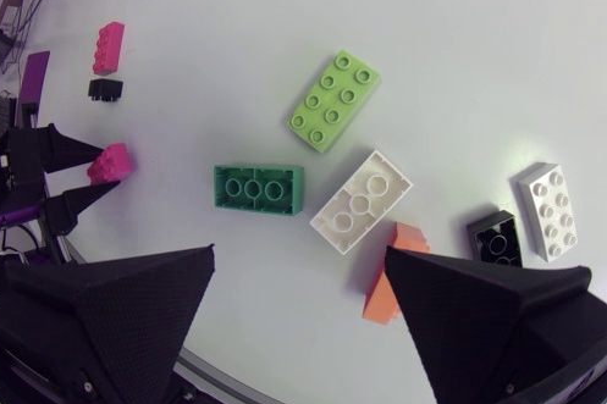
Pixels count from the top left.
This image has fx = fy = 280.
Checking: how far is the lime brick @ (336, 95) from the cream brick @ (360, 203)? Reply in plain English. The segment joining the lime brick @ (336, 95) and the cream brick @ (360, 203) has a length of 6.9 cm.
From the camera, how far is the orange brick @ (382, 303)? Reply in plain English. The orange brick @ (382, 303) has a depth from the camera of 16.0 cm.
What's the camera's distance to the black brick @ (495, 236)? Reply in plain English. The distance from the camera to the black brick @ (495, 236) is 14.3 cm.
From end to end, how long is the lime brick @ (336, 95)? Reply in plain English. The true length of the lime brick @ (336, 95), not its pixel size, is 6.3 cm.
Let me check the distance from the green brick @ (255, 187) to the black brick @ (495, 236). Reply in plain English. A straight line from the green brick @ (255, 187) to the black brick @ (495, 236) would be 16.6 cm long.
